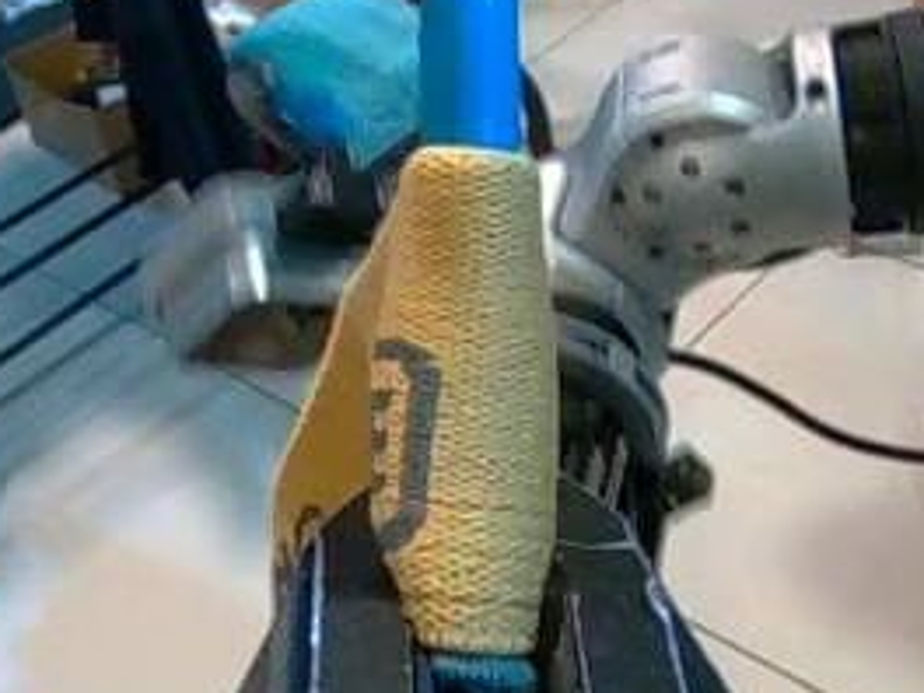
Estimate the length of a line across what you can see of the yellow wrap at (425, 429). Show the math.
Actual size ≈ 2.9 cm
Edge pixels: (403, 607), (460, 148)
Size in pixels = √((460 - 403)² + (607 - 148)²) = 463 px
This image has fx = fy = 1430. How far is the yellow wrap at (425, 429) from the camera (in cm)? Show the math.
Depth = focal length · actual size / size in pixels = 1430 · 2.9 / 463 = 9.0 cm
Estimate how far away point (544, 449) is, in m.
0.088
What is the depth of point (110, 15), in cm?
133.0
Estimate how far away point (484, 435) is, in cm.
8.5
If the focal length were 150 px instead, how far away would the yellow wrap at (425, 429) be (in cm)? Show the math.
Depth = focal length · actual size / size in pixels = 150 · 2.9 / 463 = 0.9 cm
